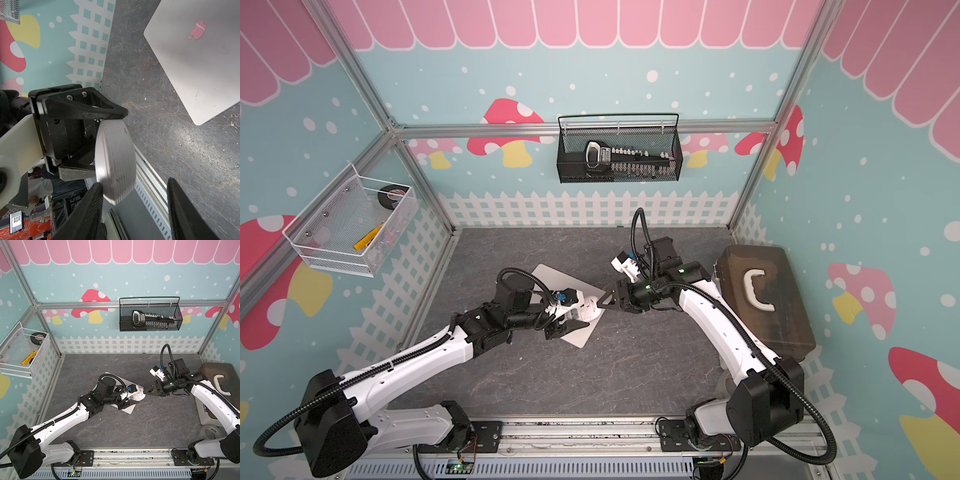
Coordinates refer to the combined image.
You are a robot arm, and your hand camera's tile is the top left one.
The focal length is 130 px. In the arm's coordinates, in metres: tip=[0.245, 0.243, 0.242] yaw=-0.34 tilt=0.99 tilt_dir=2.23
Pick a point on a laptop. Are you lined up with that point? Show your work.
Laptop: pixel (234, 62)
Going straight down, the gripper lands at: (236, 147)
Gap right in the picture ≈ -0.001 m
Gap up in the picture ≈ 0.141 m
Picture right, in the arm's axes = (cos(yaw), sin(yaw)) = (cos(-0.34), sin(-0.34)) = (0.943, -0.333)
Picture up, in the arm's axes = (-sin(yaw), cos(yaw)) = (0.333, 0.943)
Move = gap right × picture right + gap up × picture up = -0.001 × (0.943, -0.333) + 0.141 × (0.333, 0.943) = (0.046, 0.133) m
New position = tip + move = (0.245, 0.243) + (0.046, 0.133) = (0.291, 0.376) m
Length of the move = √(0.046² + 0.133²) = 0.141 m
Lined up (within 0.02 m)? 0.141 ≥ 0.02, so no
